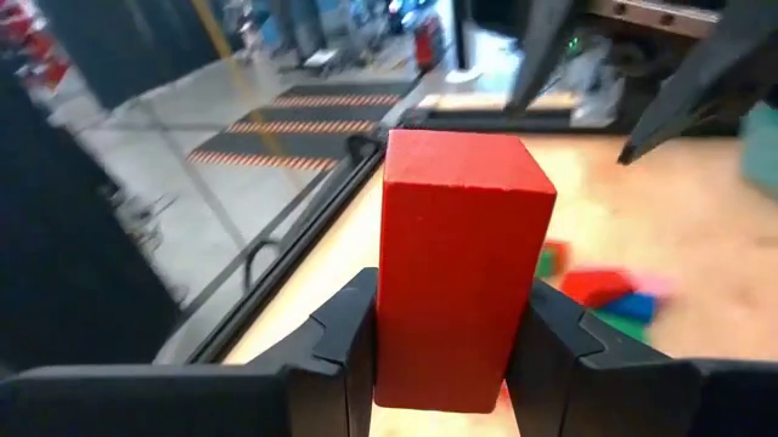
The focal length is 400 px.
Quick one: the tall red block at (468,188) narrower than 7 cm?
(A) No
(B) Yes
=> B
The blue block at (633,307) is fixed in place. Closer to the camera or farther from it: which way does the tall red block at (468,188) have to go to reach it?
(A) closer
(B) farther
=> B
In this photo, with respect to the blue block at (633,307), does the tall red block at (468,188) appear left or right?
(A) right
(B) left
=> B
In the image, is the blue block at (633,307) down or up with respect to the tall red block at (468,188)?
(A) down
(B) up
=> A
